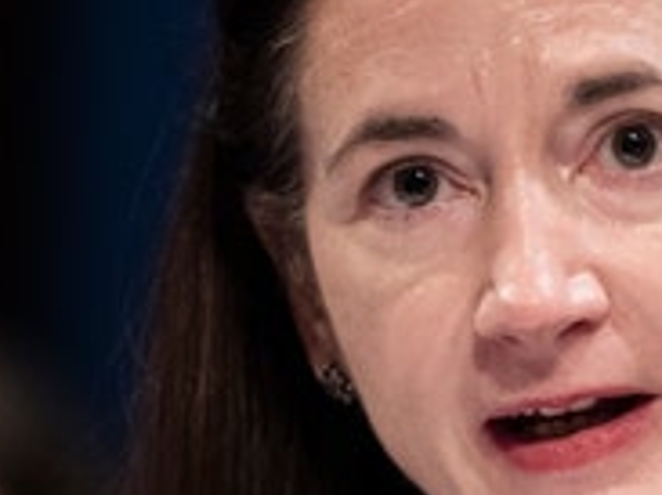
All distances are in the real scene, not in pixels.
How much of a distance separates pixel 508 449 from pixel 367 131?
227 mm

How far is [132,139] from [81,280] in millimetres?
270

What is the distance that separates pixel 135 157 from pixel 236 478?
260 inches

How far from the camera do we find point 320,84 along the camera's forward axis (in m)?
5.38

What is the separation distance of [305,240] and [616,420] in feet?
1.56

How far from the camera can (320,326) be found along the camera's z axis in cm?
564

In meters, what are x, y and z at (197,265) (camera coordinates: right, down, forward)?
(-0.09, 0.01, 5.77)

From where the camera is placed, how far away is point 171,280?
5.81 metres

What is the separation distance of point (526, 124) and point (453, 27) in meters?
0.08

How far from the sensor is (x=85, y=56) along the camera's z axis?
490 inches

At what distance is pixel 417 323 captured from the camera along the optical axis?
17.2 feet

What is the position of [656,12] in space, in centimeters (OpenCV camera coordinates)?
(20, -14, 523)

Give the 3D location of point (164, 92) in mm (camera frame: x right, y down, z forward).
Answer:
(-239, -224, 12290)

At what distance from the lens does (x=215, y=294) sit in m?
5.75

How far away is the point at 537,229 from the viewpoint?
5.15 m

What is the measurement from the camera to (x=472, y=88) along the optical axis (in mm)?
5184

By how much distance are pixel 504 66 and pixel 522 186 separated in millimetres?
73

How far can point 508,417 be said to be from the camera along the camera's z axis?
519 cm
